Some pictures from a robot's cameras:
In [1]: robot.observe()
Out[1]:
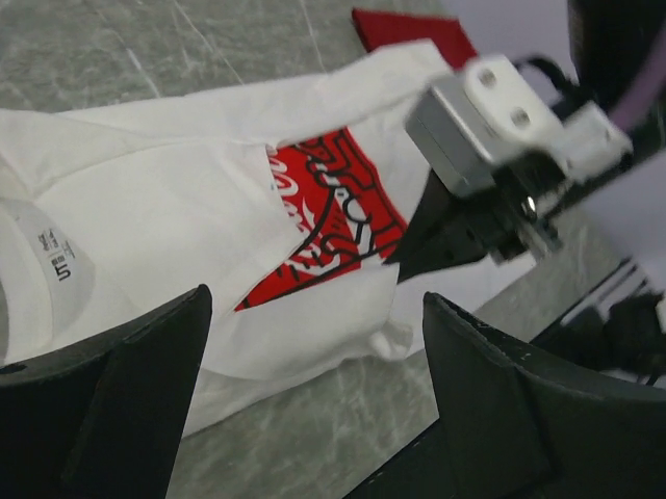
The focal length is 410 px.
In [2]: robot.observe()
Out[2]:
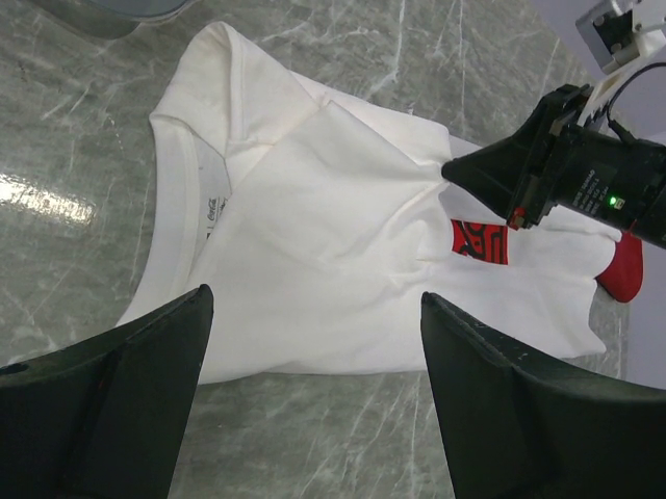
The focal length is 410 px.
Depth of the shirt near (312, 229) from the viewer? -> Approx. 355 millimetres
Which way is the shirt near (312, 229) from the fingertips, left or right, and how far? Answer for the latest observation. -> Left by 13 millimetres
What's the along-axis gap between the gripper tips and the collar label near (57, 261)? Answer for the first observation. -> Approx. 131 millimetres
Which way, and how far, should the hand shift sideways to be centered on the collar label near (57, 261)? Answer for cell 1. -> Left by 232 millimetres
